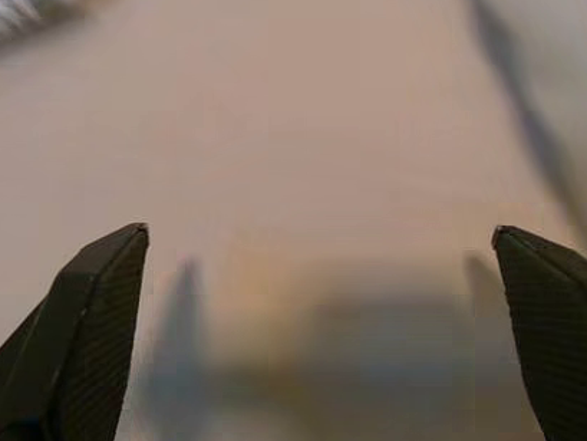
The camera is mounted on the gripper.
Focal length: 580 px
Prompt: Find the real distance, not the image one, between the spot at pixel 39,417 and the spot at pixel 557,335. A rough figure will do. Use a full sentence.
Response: In the real scene, the spot at pixel 39,417 and the spot at pixel 557,335 are separated by 7cm, point to point.

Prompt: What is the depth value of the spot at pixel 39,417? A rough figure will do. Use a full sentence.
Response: The depth of the spot at pixel 39,417 is 6cm.

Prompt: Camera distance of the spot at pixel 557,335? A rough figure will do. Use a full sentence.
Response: Judging by eye, the spot at pixel 557,335 is 9cm from the camera.

